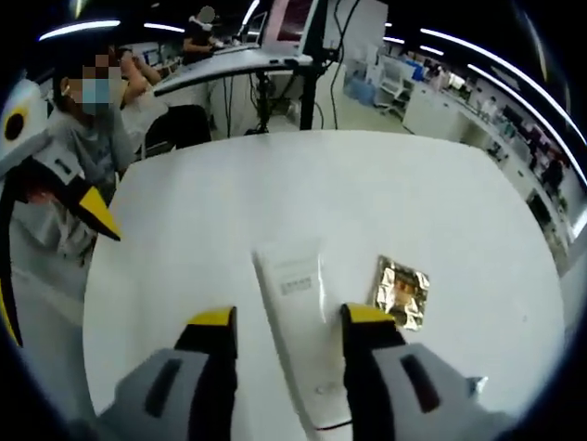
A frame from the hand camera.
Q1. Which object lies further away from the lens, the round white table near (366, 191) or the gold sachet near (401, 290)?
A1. The round white table.

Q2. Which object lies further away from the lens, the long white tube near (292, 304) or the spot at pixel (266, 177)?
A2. The spot at pixel (266, 177).

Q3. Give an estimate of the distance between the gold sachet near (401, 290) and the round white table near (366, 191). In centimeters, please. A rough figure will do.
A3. 13 centimeters.

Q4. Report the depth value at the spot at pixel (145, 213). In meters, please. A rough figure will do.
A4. 0.19 meters.

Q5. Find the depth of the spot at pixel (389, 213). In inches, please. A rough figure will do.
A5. 9 inches.

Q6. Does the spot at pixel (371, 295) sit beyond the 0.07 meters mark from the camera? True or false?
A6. True.

